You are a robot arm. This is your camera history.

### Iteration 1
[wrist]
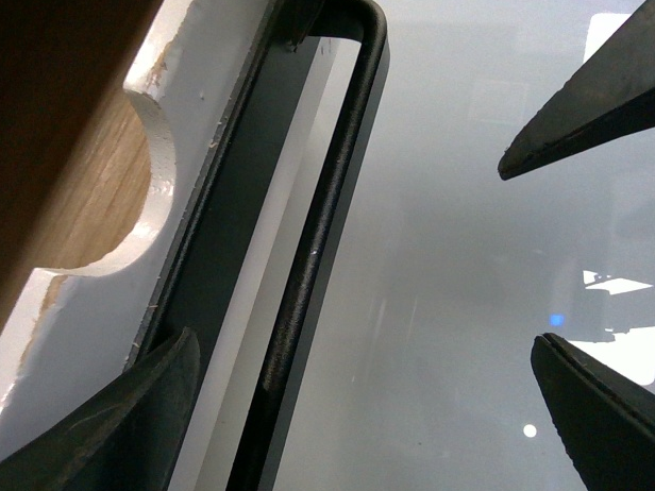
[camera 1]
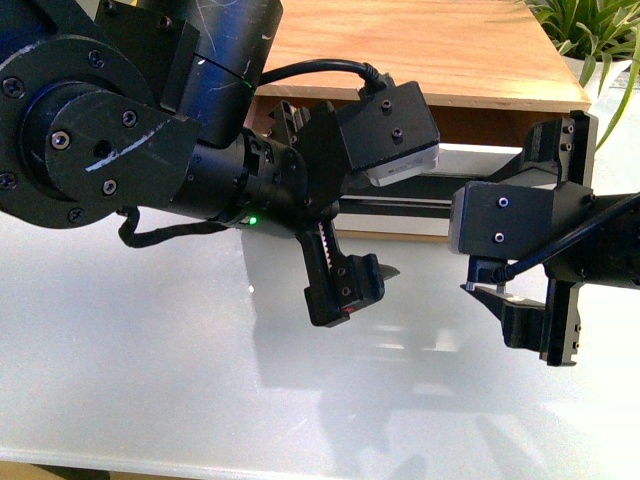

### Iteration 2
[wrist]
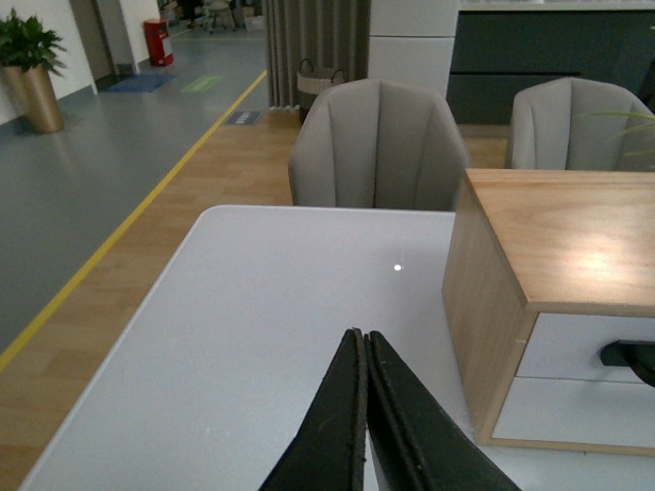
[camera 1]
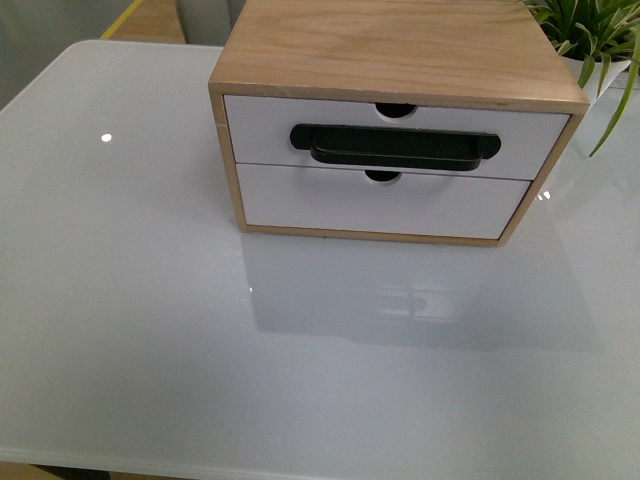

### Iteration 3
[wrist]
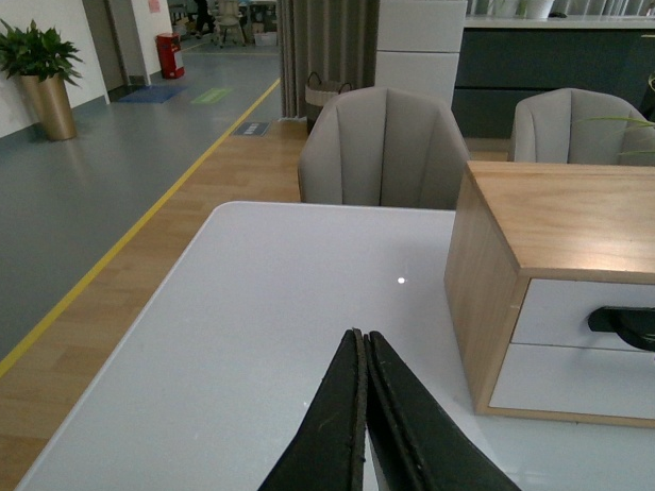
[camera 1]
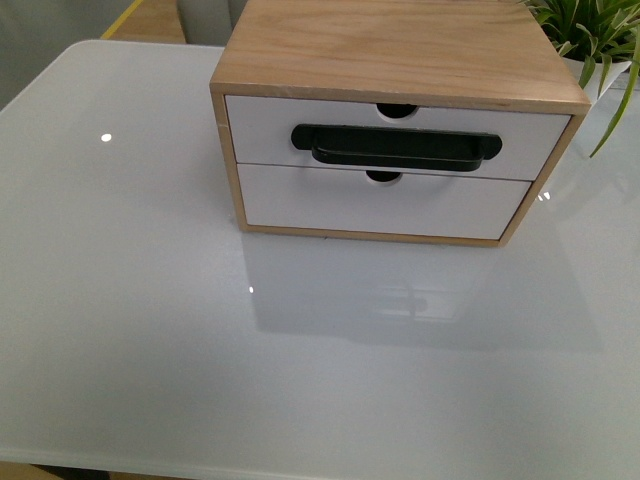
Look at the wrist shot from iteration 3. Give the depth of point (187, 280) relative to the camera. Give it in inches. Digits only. 27.9
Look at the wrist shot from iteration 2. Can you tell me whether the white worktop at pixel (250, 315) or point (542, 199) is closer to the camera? point (542, 199)
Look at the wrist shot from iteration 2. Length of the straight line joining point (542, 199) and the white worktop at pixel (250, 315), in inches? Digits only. 16.6
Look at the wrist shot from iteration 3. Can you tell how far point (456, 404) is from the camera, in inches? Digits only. 19.4
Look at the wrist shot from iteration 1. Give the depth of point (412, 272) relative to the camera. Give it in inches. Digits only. 10.7
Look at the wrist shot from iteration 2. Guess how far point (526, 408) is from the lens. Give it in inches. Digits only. 15.8
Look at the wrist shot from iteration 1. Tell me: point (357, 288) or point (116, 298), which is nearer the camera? point (116, 298)
